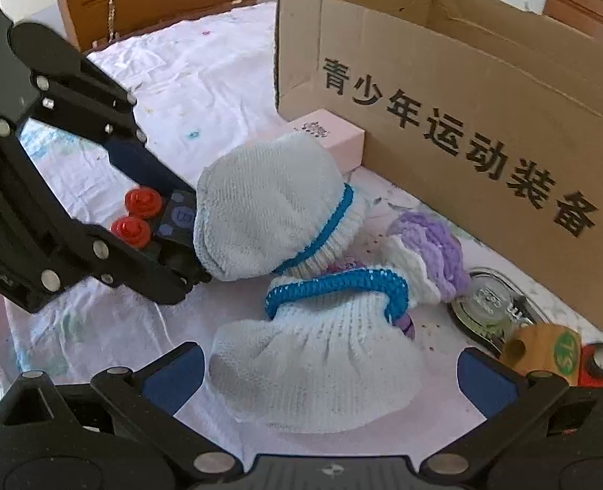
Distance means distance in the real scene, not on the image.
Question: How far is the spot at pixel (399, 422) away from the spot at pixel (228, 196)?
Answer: 0.119 metres

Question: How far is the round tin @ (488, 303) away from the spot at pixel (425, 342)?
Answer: 0.038 metres

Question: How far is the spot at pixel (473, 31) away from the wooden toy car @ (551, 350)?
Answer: 0.346 metres

